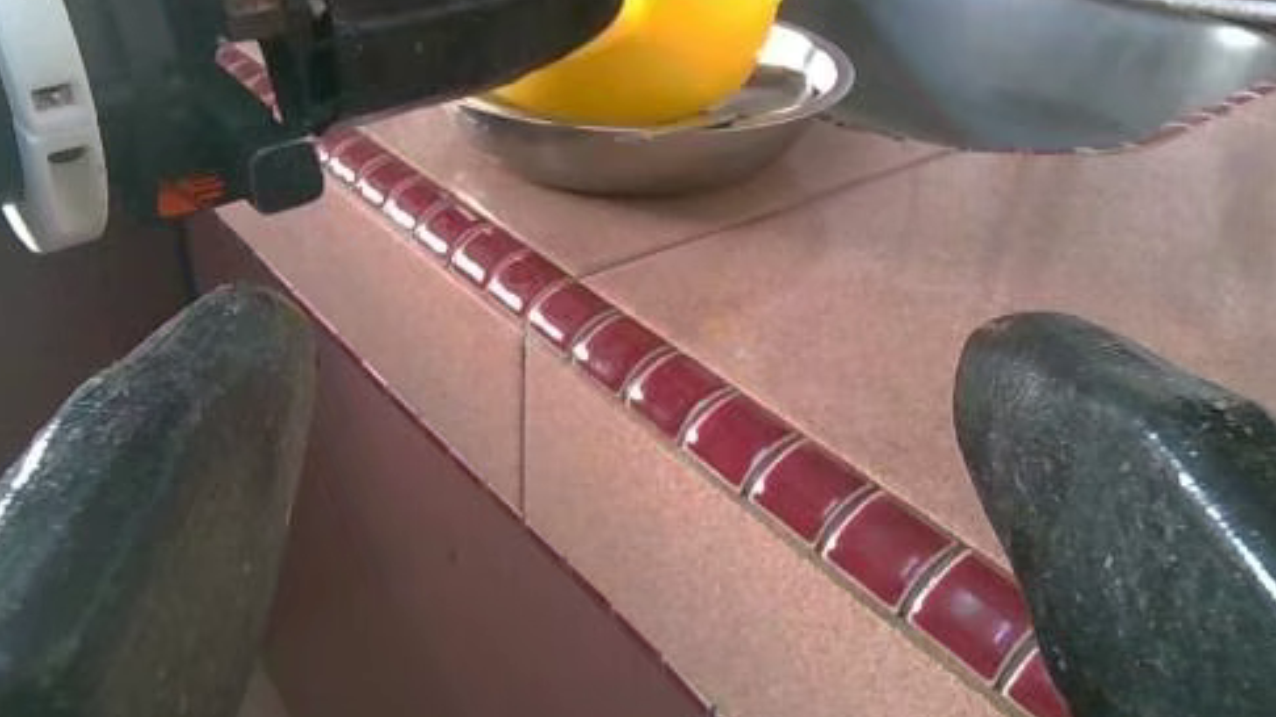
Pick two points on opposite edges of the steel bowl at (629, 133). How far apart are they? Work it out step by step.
Real span ≈ 10.8 cm
Endpoints: (502, 164), (852, 80)
Apparent span = √((852 − 502)² + (164 − 80)²) = 360 px
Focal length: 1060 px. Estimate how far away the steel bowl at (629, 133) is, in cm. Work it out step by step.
Depth = focal length × real span / apparent span = 1060 × 10.8 / 360 = 31.8 cm
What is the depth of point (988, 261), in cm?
28.6
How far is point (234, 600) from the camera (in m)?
0.075
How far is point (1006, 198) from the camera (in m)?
0.323
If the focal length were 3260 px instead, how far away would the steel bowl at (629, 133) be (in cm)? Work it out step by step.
Depth = focal length × real span / apparent span = 3260 × 10.8 / 360 = 97.8 cm
